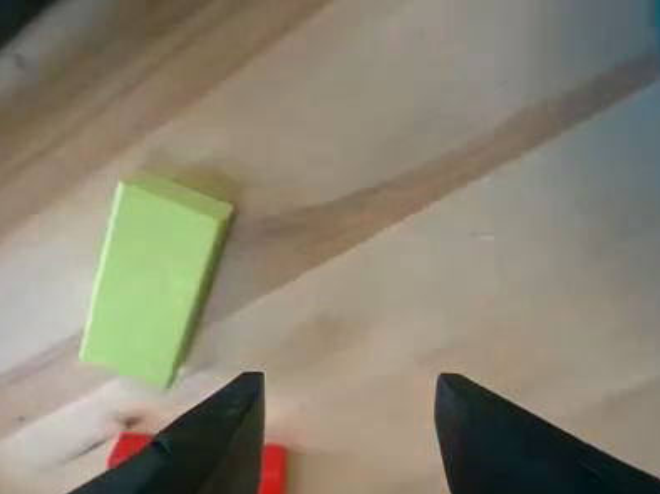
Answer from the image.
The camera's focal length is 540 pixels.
Q1. Before I do anything, I need to know how wide the yellow-green block at [166, 220] is. Round it. Tell me briefly.
A1. About 1in, judging by the image.

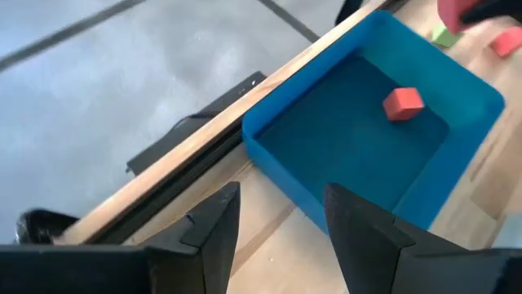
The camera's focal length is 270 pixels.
Q2. Before I do anything, I need to know how wide the blue rectangular bin at [321, 137] is. Round it. Tell me briefly.
A2. About 8in, judging by the image.

